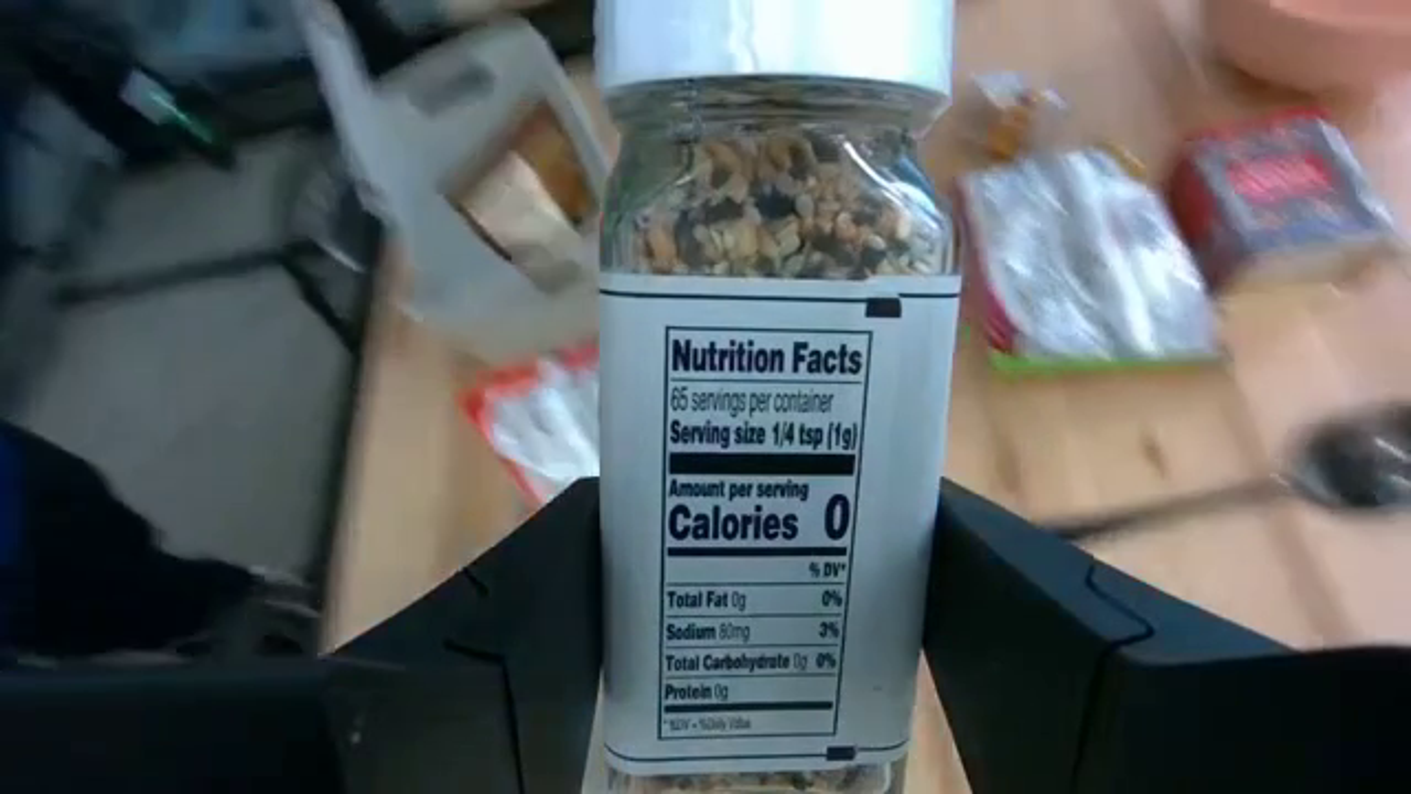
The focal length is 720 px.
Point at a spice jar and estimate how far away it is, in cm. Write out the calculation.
Location: (781, 276)
Opposite edges: (600, 397), (946, 395)
Span in pixels = √((946 − 600)² + (397 − 395)²) = 346 px
True span ≈ 4.0 cm
Depth = focal length × true span ÷ span in pixels = 720 × 4.0 ÷ 346 = 8.3 cm
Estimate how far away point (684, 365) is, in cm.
8.0
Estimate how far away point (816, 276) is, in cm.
7.8
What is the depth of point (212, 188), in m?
1.956
